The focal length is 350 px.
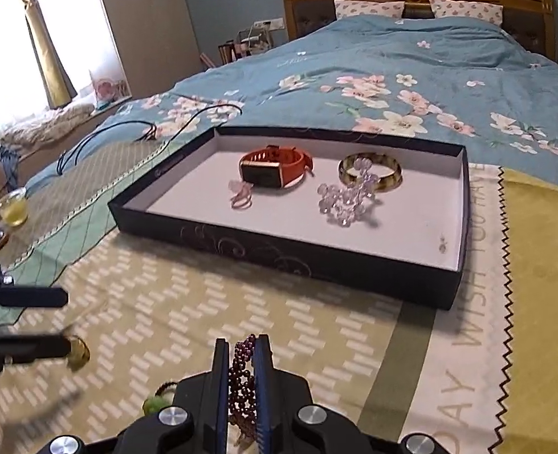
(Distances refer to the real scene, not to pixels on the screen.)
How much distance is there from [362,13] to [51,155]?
213.6cm

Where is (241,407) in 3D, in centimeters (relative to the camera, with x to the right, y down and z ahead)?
(-1.2, 6.1, 10.8)

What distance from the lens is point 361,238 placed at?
0.866 feet

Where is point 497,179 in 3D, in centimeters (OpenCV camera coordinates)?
(21.9, -5.2, 30.0)

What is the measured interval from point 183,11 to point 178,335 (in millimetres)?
3151

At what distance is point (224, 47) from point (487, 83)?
201.3 centimetres

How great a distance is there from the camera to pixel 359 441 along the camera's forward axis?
0.221 feet

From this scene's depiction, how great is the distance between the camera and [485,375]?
0.511 ft

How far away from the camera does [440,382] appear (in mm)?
159

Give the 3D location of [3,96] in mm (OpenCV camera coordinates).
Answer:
(-1895, -1006, 1791)

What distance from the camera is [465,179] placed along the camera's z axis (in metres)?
0.273

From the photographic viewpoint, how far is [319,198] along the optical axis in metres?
0.316

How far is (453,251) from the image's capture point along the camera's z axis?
0.237 metres

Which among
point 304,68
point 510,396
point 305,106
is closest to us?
point 510,396

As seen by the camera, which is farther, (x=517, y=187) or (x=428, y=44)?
(x=428, y=44)

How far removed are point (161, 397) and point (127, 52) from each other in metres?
2.718

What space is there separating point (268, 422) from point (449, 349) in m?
0.143

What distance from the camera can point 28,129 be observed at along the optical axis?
1.791 m

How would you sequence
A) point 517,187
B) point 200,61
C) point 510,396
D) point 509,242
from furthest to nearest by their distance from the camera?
point 200,61 → point 517,187 → point 509,242 → point 510,396

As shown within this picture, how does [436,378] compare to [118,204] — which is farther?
[118,204]

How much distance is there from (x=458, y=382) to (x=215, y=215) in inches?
9.48

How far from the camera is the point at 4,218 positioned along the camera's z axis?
0.371 metres

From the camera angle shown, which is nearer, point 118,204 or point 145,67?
point 118,204
